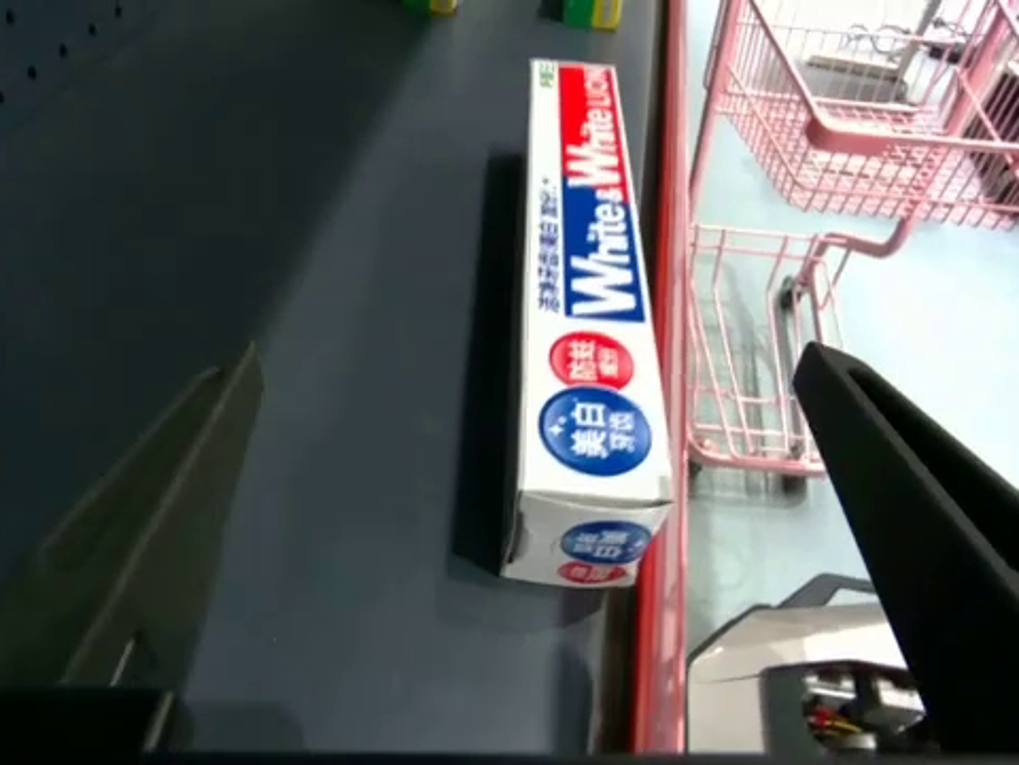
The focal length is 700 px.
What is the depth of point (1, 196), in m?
0.282
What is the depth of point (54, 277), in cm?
25.5
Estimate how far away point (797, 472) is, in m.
1.298
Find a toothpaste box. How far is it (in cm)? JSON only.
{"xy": [593, 457], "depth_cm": 16.3}
